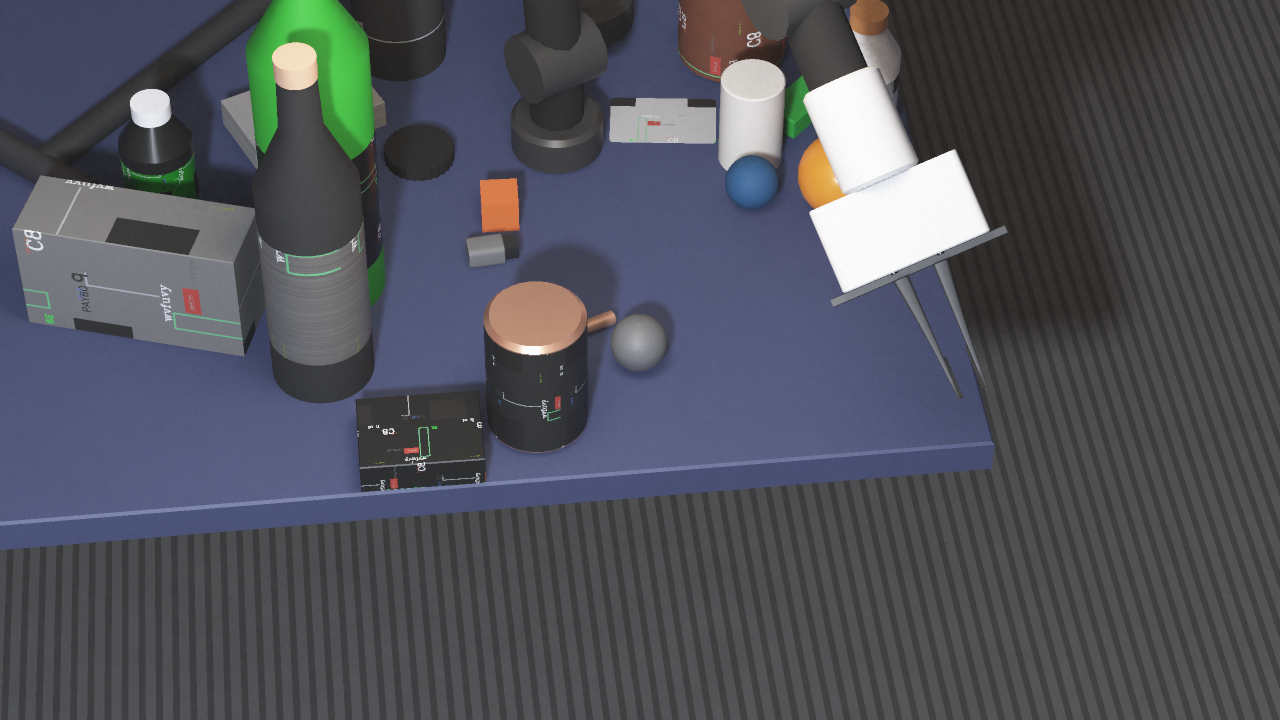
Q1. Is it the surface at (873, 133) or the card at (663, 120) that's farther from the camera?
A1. The card at (663, 120) is the farther one.

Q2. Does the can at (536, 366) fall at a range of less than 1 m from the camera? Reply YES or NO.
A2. NO.

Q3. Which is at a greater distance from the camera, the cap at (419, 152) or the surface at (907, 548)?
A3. The surface at (907, 548).

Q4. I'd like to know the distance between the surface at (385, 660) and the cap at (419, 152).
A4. Around 0.66 m.

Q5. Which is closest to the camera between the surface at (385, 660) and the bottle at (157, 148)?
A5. That's the bottle at (157, 148).

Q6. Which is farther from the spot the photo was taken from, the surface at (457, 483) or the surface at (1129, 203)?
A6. That would be the surface at (1129, 203).

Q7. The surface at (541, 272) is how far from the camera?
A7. I'd estimate 2.38 m.

